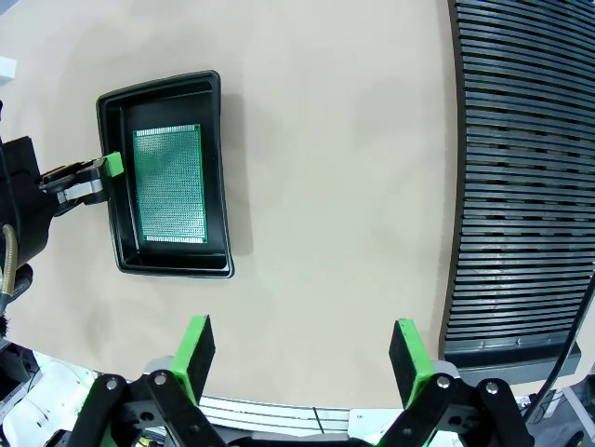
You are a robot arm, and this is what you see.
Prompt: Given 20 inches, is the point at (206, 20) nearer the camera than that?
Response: yes

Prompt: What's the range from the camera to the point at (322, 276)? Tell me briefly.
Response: About 12.9 inches.

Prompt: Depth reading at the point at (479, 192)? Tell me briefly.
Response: Roughly 10.4 inches.

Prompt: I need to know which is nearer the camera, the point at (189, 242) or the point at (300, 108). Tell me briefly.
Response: Going with the point at (300, 108).

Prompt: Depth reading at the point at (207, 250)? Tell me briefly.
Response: Somewhere near 13.2 inches.

